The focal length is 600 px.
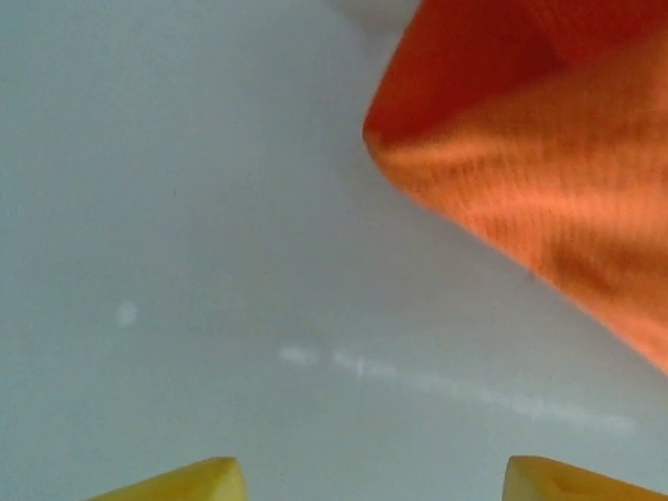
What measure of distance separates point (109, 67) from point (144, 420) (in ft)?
0.235

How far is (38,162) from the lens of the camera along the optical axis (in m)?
0.114

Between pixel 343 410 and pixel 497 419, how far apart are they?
0.035 m

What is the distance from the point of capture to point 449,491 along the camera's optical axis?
136 millimetres

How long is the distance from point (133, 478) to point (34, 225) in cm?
5.9

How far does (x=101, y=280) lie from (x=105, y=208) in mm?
15

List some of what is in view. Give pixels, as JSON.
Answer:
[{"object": "orange t-shirt", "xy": [638, 191]}]

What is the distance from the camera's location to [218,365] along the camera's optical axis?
0.413 ft

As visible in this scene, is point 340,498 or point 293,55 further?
point 340,498

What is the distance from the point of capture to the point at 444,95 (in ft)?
0.319

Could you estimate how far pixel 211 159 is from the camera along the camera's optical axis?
4.50 inches

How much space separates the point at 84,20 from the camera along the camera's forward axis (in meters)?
0.107

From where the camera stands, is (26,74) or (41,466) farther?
(41,466)

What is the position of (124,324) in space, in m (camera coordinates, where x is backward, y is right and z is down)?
(-0.123, -0.042, 0.015)

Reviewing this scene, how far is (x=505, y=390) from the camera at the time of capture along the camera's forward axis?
0.129 meters

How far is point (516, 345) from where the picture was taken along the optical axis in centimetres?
12.6

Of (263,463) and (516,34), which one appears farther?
(263,463)

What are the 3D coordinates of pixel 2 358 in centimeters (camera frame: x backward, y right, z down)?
(-12.5, -6.8, 2.2)
